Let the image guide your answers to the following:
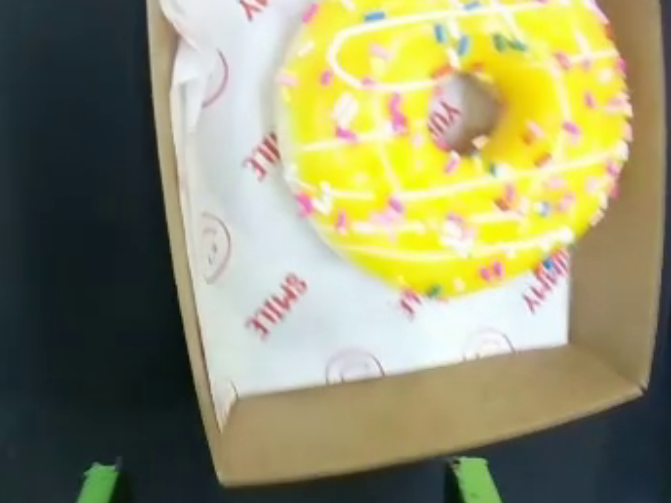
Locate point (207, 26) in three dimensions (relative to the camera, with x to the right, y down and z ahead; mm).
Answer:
(-32, -57, 169)

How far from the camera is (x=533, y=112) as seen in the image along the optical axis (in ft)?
0.555

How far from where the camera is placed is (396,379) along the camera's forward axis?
204 millimetres

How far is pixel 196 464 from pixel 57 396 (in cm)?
4.7

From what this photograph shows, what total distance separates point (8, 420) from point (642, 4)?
21.4cm

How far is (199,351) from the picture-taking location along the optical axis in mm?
153

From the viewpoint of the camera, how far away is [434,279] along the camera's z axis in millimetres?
175

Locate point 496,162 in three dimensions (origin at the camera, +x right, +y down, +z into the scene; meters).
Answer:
(0.040, -0.022, 0.171)

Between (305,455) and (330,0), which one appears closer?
(330,0)

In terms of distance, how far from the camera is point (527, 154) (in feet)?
0.560

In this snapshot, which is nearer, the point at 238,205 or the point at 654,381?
the point at 238,205

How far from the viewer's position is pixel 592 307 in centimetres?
21.0

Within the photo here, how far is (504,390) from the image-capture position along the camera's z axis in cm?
20.0

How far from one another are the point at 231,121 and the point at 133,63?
31 millimetres

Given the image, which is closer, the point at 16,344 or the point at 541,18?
the point at 541,18

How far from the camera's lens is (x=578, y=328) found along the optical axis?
0.708 feet

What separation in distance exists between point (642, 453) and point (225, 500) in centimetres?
15.8
